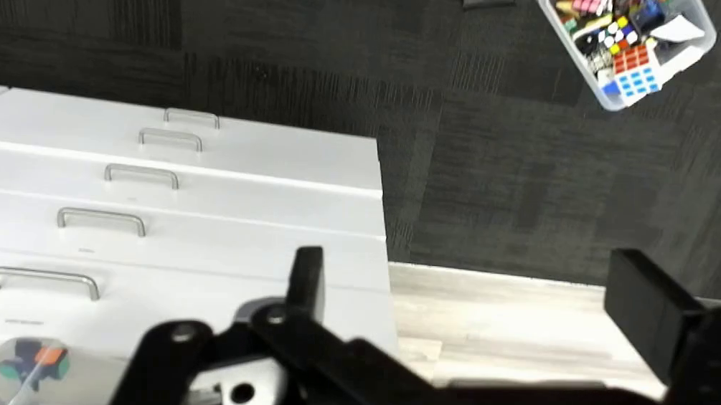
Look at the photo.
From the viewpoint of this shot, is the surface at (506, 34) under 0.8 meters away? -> No.
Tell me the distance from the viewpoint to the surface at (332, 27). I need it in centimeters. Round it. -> Approx. 119 centimeters.
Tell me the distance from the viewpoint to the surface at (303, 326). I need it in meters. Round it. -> Approx. 0.11 meters.
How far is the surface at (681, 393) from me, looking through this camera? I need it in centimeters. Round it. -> Approx. 8 centimeters.
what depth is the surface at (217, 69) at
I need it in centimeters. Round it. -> Approx. 123 centimeters.
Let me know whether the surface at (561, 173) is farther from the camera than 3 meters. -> No.
